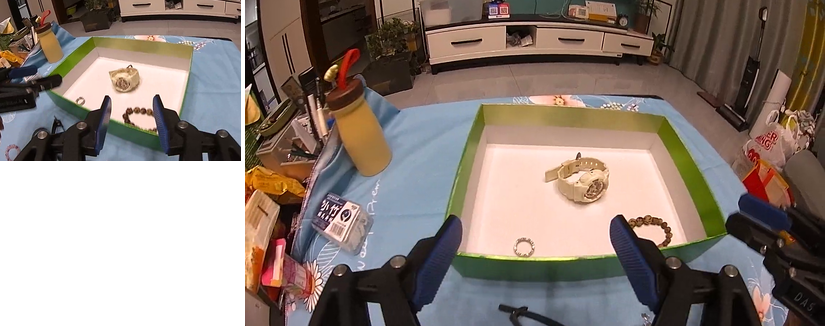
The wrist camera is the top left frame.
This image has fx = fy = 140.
Does the wristwatch at (125, 79) fit in 3 cm of space side to side? Yes or no?
No
For this image, determine the depth of the wristwatch at (125, 79). Use a full sentence.
The photo places the wristwatch at (125, 79) at a depth of 27.7 cm.
